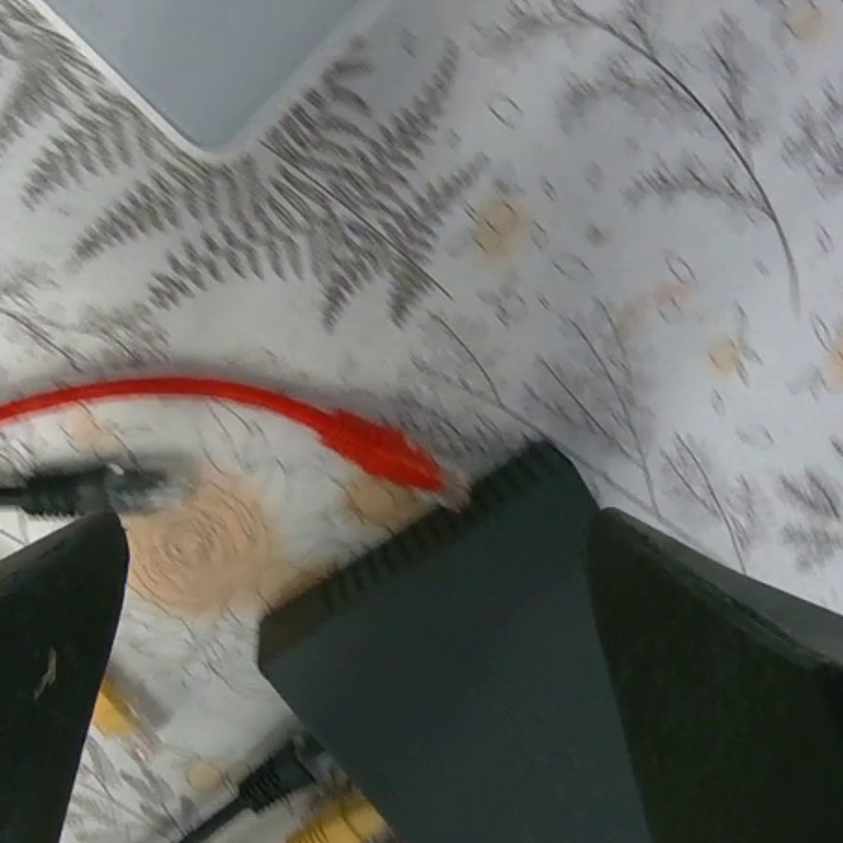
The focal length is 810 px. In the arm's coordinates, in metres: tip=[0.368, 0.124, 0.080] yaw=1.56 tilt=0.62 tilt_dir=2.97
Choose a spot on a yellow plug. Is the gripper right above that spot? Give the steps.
Yellow plug: pixel (348, 825)
Spot straight below the gripper: (327, 428)
Offset right in the image ≈ 0.004 m
Offset up in the image ≈ -0.124 m
Image right, in the arm's axes = (cos(yaw), sin(yaw)) = (cos(1.56), sin(1.56)) = (0.011, 1.000)
Image up, in the arm's axes = (-sin(yaw), cos(yaw)) = (-1.000, 0.011)
Move = offset right × image right + offset up × image up = 0.004 × (0.011, 1.000) + (-0.124) × (-1.000, 0.011) = (0.124, 0.003) m
New position = tip + move = (0.368, 0.124) + (0.124, 0.003) = (0.492, 0.127) m
Distance to move = √(0.124² + 0.003²) = 0.124 m
Lined up (within 0.02 m)? 0.124 ≥ 0.02, so no
